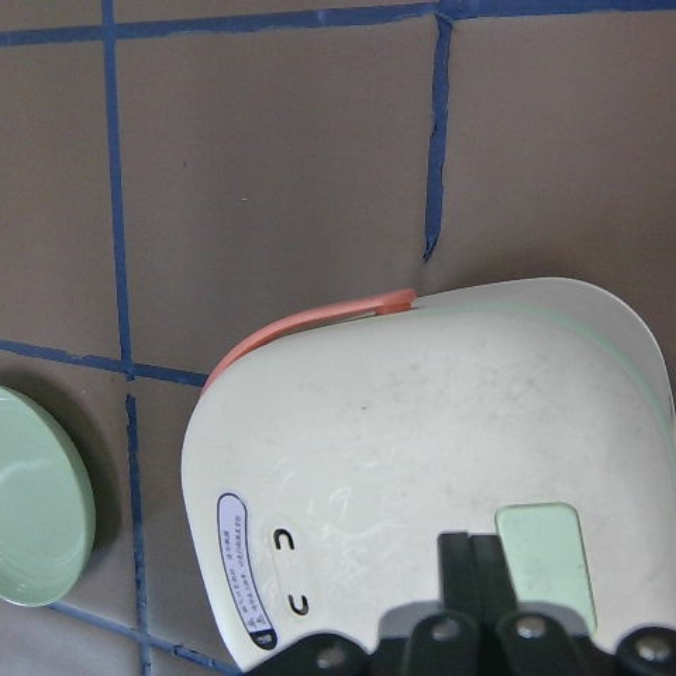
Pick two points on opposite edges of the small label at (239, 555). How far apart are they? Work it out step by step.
Real size ≈ 6.3 cm
Edge pixels: (224, 495), (262, 648)
Size in the image = √((262 - 224)² + (648 - 495)²) = 158 px
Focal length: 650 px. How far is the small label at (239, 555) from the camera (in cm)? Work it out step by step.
Depth = focal length × real size / size in the image = 650 × 6.3 / 158 = 25.9 cm
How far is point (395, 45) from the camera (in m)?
0.38
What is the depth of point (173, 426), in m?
0.49
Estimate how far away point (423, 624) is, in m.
0.12
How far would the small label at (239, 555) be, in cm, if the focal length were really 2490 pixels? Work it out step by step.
Depth = focal length × real size / size in the image = 2490 × 6.3 / 158 = 99.3 cm
